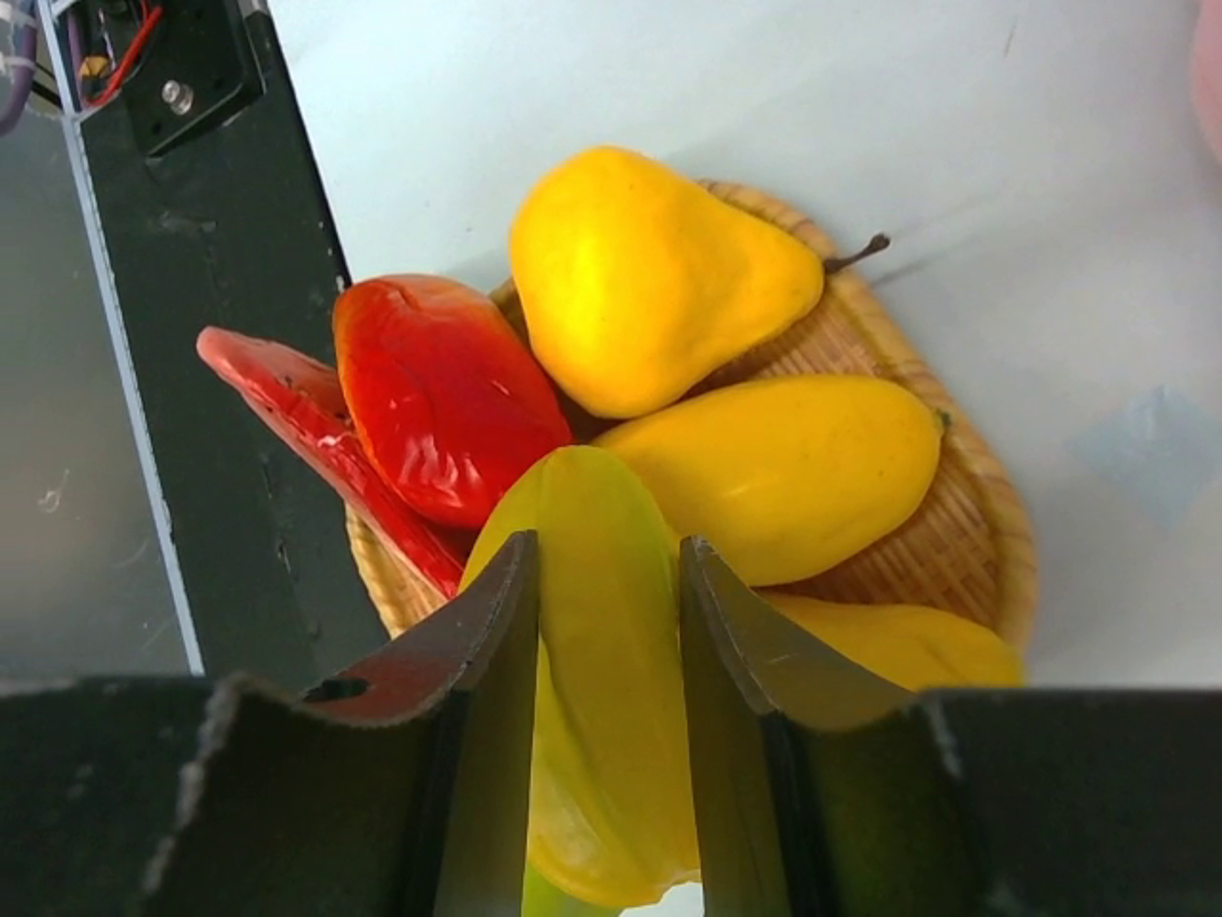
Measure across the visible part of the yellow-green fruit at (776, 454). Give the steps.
True span ≈ 5.5 cm
Edges: (752, 380), (817, 574)
Span in pixels = sqrt((817 - 752)^2 + (574 - 380)^2) = 205 px
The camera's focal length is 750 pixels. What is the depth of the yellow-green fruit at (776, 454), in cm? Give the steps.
Depth = focal length * true span / span in pixels = 750 * 5.5 / 205 = 20.1 cm
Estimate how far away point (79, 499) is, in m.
0.353
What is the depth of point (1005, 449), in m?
0.229
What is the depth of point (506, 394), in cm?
20.1
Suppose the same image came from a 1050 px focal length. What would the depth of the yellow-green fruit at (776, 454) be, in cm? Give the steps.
Depth = focal length * true span / span in pixels = 1050 * 5.5 / 205 = 28.2 cm
